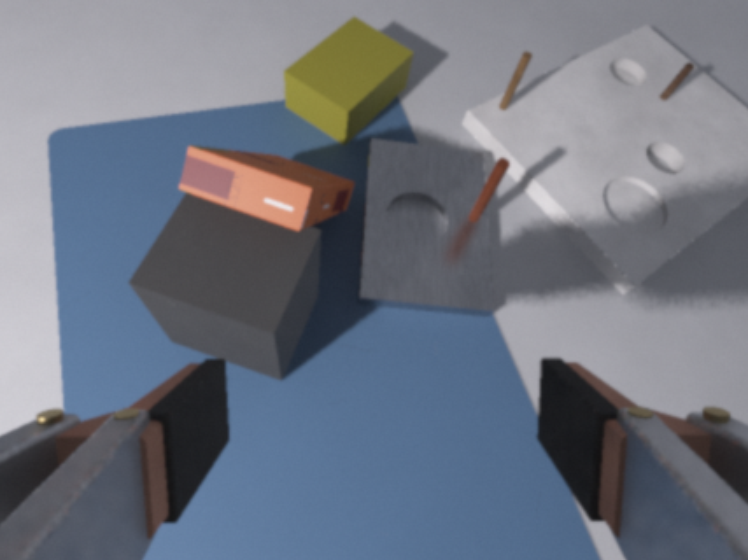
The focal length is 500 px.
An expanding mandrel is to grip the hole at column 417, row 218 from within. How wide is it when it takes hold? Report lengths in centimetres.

3.8

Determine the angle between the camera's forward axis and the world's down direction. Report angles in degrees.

27

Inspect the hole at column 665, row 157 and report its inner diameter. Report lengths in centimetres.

2.8

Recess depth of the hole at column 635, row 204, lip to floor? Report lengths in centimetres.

0.5

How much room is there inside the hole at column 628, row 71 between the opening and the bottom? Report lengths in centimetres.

0.9

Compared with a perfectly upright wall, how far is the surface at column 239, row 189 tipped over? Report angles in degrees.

49

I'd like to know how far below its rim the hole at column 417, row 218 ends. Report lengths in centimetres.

0.6

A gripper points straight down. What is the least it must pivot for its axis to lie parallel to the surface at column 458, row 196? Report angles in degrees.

90

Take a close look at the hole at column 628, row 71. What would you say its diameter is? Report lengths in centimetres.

3.0

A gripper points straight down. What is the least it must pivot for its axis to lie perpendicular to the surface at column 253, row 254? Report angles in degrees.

0

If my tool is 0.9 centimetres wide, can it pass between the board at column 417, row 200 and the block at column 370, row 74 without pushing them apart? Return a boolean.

True

